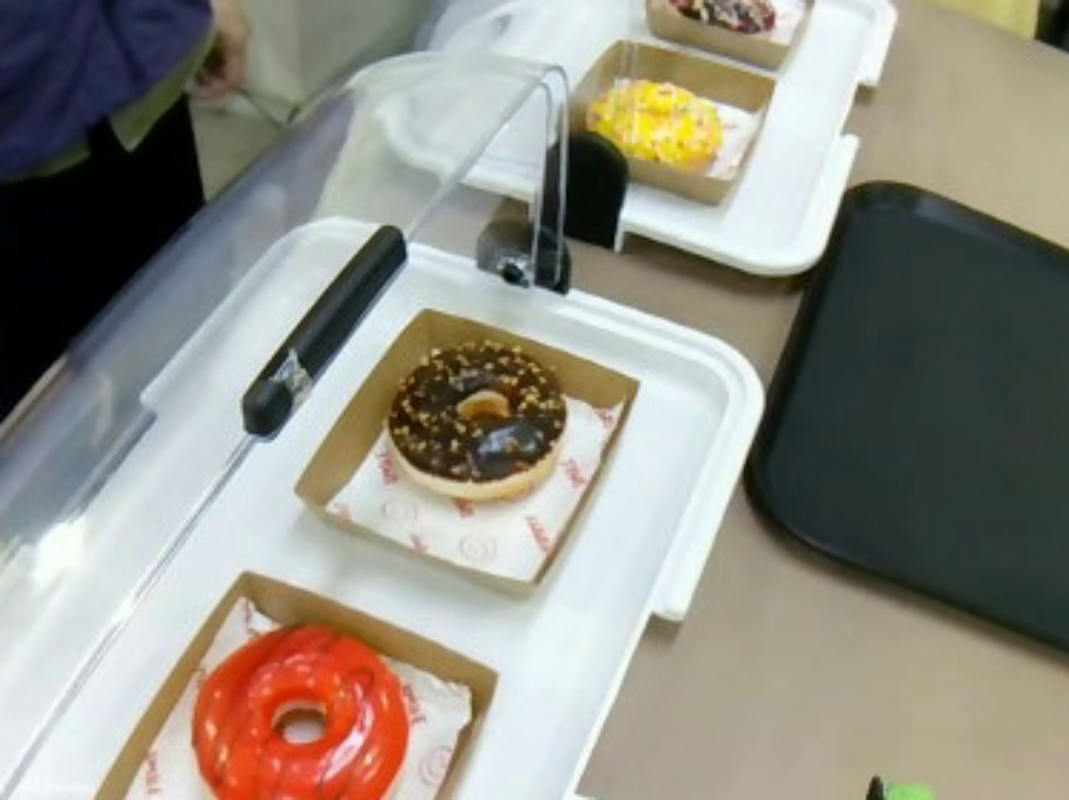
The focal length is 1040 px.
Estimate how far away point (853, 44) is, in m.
0.818
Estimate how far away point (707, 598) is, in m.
0.515
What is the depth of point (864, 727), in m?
0.474
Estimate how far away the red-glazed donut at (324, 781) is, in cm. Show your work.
True span ≈ 9.3 cm
Opposite edges: (198, 691), (401, 762)
Span in pixels = √((401 − 198)² + (762 − 691)²) = 215 px
Distance from the camera = focal length × true span ÷ span in pixels = 1040 × 9.3 ÷ 215 = 45.0 cm
